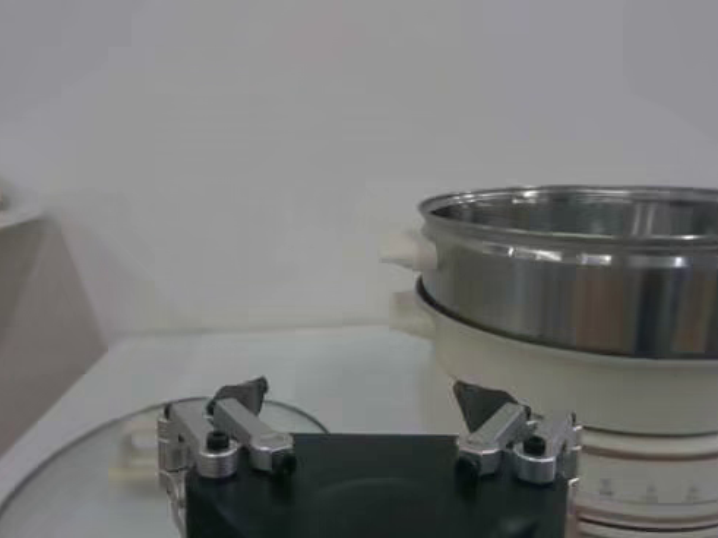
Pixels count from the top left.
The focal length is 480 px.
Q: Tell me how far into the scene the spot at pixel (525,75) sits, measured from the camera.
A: 68 centimeters
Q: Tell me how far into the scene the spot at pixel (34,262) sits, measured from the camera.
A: 70 centimeters
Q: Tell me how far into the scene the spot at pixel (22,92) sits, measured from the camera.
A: 63 centimeters
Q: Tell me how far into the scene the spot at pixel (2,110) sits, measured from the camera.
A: 64 centimeters
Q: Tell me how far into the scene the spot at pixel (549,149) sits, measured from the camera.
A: 71 centimeters
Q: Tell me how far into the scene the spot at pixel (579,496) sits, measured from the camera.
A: 34 centimeters
